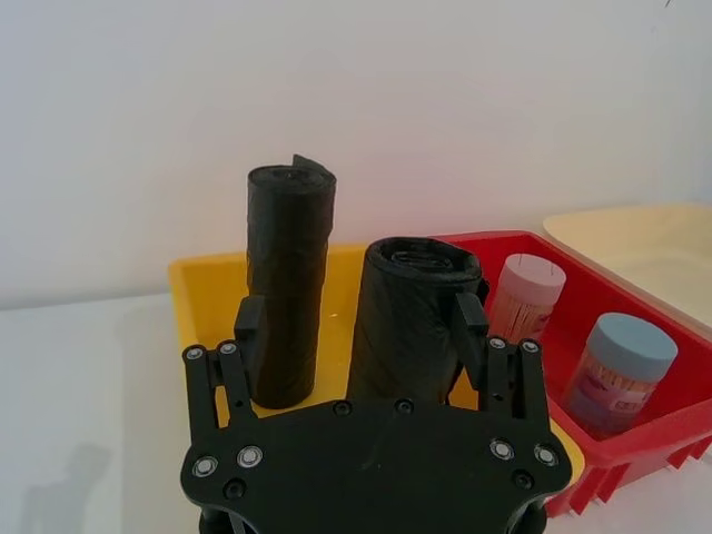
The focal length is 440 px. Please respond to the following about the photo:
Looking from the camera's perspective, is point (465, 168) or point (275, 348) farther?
point (465, 168)

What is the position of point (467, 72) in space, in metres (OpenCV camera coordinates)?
(0.111, -0.194, 0.430)

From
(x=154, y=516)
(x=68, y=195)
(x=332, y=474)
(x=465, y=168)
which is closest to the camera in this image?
(x=332, y=474)

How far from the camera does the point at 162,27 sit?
310 millimetres

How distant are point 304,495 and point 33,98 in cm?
34.6

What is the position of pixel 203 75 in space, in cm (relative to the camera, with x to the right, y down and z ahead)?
(-11.8, -15.0, 33.7)

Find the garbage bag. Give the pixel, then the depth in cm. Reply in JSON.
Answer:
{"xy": [414, 317], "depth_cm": 18.0}

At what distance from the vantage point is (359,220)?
18.00 inches

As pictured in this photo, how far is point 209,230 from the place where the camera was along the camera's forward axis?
1.316 ft

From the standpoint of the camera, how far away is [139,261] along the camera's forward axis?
39.7cm

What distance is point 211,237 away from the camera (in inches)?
15.92

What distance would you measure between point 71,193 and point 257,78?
17.6 centimetres

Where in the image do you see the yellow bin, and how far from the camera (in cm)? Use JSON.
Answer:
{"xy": [206, 292], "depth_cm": 35.5}

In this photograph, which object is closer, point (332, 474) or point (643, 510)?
point (332, 474)

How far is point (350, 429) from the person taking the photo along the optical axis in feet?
0.384

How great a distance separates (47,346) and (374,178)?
0.316 m

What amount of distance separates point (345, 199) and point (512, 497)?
0.361 meters

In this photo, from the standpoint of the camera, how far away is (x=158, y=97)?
13.03 inches

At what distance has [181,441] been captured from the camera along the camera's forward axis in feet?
0.909
